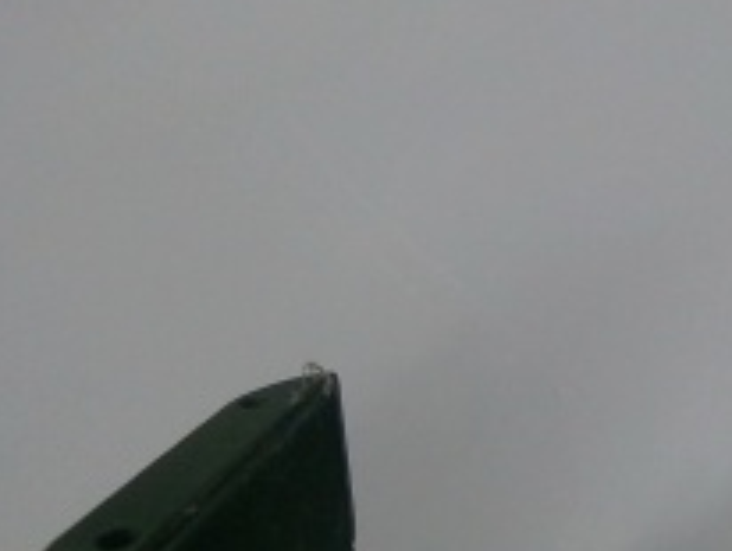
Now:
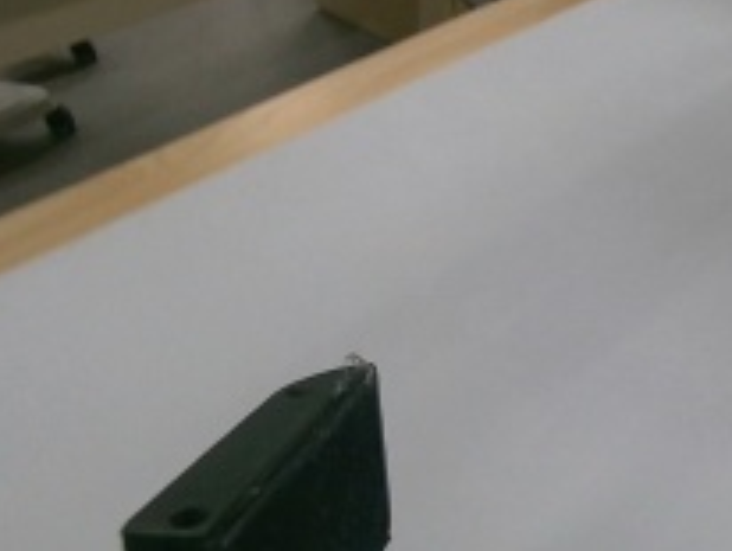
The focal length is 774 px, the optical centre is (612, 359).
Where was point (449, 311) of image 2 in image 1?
[425, 10]
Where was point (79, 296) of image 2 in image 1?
[24, 31]
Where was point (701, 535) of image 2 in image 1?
[714, 199]
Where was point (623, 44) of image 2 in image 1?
out of view
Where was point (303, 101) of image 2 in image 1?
out of view
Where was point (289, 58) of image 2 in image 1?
out of view
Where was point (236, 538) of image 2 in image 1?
on the gripper
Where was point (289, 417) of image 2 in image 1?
on the gripper
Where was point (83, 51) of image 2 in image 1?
out of view
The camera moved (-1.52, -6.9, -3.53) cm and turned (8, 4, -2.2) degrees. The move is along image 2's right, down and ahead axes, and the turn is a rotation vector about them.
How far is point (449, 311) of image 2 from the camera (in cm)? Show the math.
In image 1: (425, 10)
Lens distortion: small
Without the rotation = (425, 10) rotated by (-8, -4, 2.2) degrees = (389, 121)
Shift in y = 121 - 311 = -190 px
Pixels from centre = 121 - 359 = -238 px
Depth = (focal length × move down - pixels from centre × move ahead) / shift = (774 × (-6.9) - (-238) × (-3.53)) / (-190) = (-5340.6 - 840.14) / (-190) = -6180.74 / (-190) = 32.5 cm
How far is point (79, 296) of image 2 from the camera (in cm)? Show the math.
In image 1: (24, 31)
Lens distortion: small
Without the rotation = (24, 31) rotated by (-8, -4, 2.2) degrees = (-21, 115)
Shift in y = 115 - 296 = -181 px
Pixels from centre = 115 - 359 = -244 px
Depth = (focal length × move down - pixels from centre × move ahead) / shift = (774 × (-6.9) - (-244) × (-3.53)) / (-181) = (-5340.6 - 861.32) / (-181) = -6201.92 / (-181) = 34.3 cm
